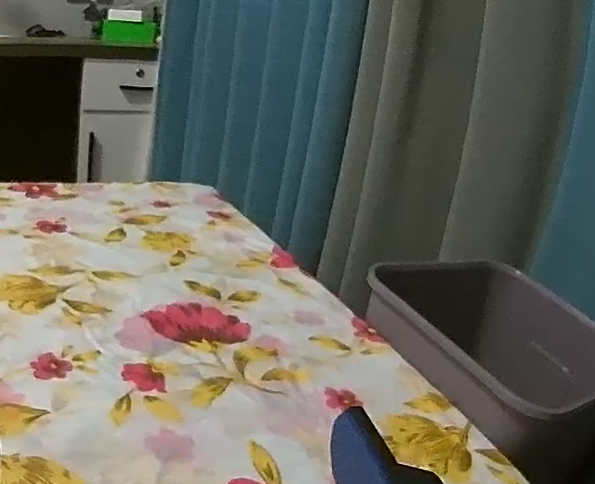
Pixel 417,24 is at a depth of 61.9 cm.
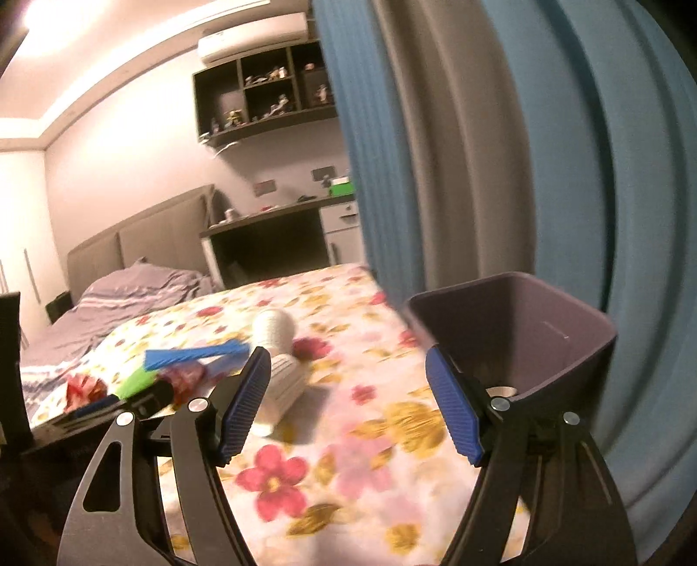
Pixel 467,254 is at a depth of 49.5 cm.
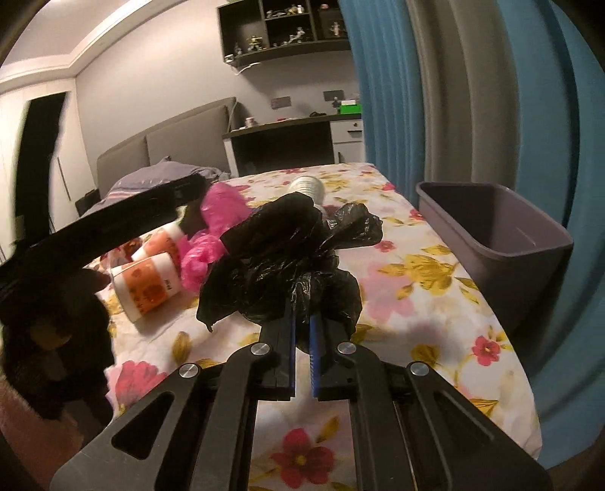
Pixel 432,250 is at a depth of 27.1 cm.
